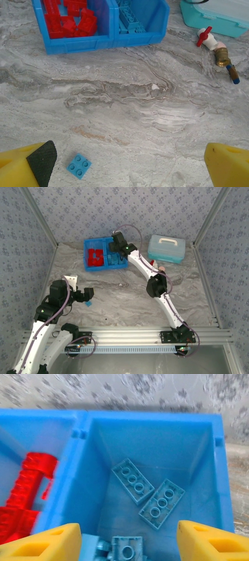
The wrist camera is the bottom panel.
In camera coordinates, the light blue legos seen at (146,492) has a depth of 26.0 cm.
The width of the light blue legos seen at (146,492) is 3.3 cm.
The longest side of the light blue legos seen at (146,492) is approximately 6.6 cm.
